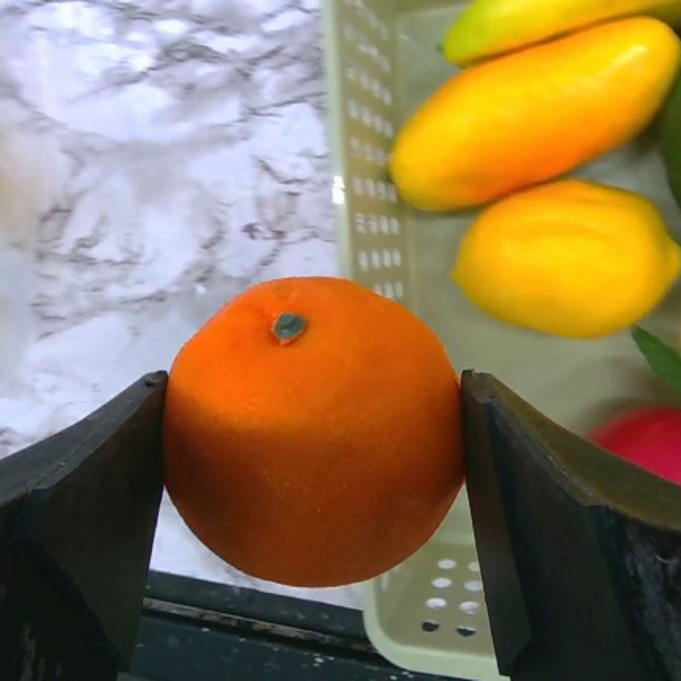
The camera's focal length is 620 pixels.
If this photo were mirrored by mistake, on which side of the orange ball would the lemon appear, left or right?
left
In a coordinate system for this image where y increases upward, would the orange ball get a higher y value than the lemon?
no
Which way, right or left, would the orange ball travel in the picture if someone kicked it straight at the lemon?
right
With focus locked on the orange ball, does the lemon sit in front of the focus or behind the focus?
behind the focus
